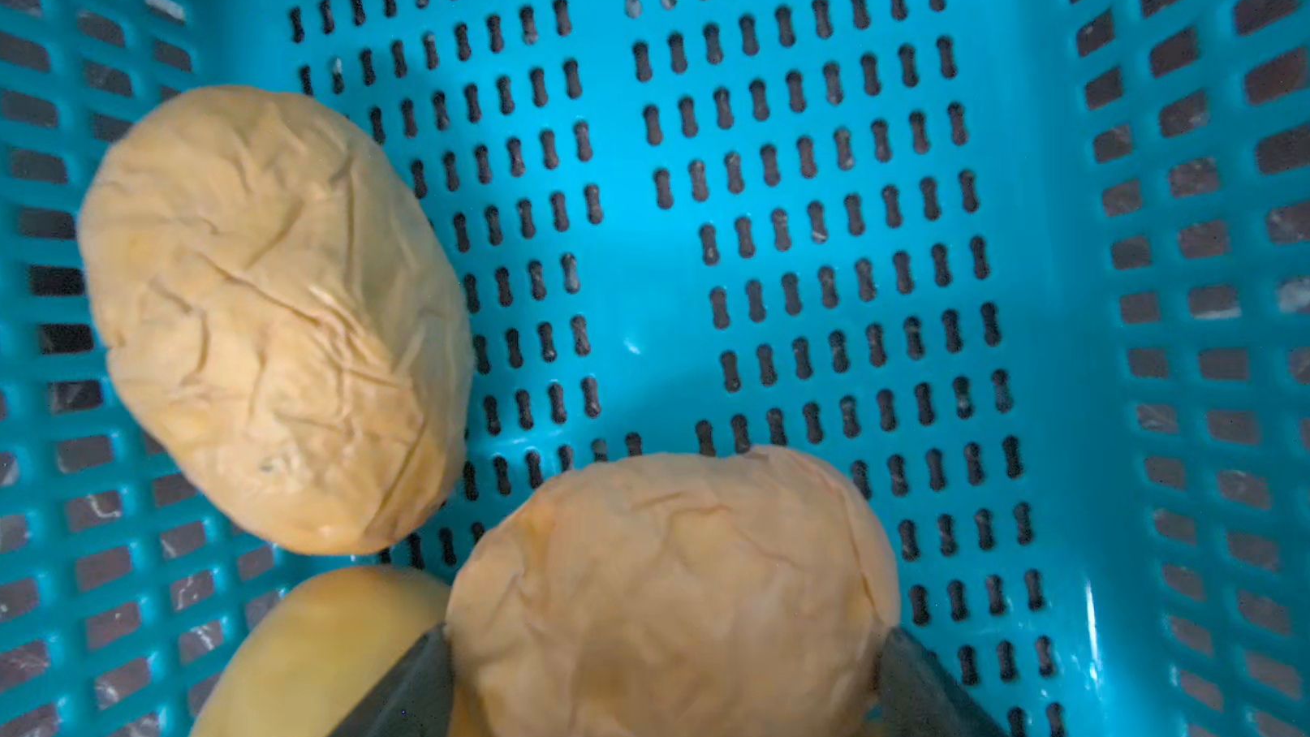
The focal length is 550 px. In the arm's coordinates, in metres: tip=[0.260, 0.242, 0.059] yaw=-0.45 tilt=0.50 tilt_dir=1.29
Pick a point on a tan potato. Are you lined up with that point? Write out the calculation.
Tan potato: at (653, 567)
Going straight down, the gripper lands at: (664, 658)
Error right in the image ~ -0.001 m
Error up in the image ~ 0.016 m
Image right, in the arm's axes = (cos(yaw), sin(yaw)) = (cos(-0.45), sin(-0.45)) = (0.900, -0.435)
Image up, in the arm's axes = (-sin(yaw), cos(yaw)) = (0.435, 0.900)
Move = error right * image right + error up * image up = -0.001 * (0.900, -0.435) + 0.016 * (0.435, 0.900) = (0.006, 0.015) m
Target = tip + move = (0.260, 0.242) + (0.006, 0.015) = (0.266, 0.257) m
Length of the move = sqrt(0.006**2 + 0.015**2) = 0.016 m
Lined up (within 0.02 m)? 0.016 < 0.02, so yes
